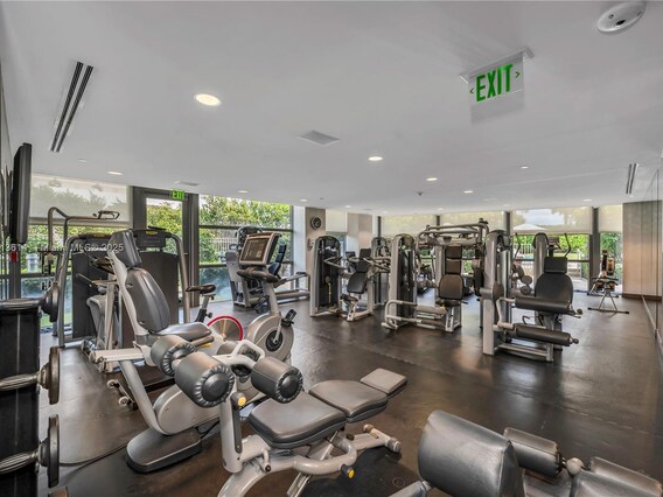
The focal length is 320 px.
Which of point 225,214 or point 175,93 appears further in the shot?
point 225,214

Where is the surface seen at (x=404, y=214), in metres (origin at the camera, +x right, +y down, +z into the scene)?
(2.60, -1.22, 11.13)

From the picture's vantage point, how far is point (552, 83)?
7.00ft

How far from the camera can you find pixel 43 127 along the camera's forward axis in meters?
3.21

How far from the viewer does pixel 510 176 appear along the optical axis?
4.98 m

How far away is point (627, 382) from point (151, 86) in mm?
5025

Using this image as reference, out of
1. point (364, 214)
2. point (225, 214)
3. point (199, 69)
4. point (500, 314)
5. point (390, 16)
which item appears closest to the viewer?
point (390, 16)

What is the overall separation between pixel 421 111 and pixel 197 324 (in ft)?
7.80

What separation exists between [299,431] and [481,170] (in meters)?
4.50

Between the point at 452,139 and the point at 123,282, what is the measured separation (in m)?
3.20

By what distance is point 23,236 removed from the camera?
228 centimetres

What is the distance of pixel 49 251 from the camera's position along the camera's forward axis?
4.03m

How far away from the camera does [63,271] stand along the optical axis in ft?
12.7

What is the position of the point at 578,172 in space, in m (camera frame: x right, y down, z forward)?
(3.72, -1.15, 4.60)

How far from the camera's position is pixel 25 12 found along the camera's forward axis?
163cm

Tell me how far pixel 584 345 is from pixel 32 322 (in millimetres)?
5620

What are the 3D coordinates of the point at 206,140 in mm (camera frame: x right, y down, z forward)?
(-1336, -1159, 3493)

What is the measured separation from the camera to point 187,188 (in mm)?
6254

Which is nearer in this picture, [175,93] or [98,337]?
[175,93]

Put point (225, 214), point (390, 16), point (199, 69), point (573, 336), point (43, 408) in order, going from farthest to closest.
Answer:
point (225, 214)
point (573, 336)
point (43, 408)
point (199, 69)
point (390, 16)

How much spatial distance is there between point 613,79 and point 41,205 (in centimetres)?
748

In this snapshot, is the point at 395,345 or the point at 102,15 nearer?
the point at 102,15

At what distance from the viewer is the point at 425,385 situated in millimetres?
3084
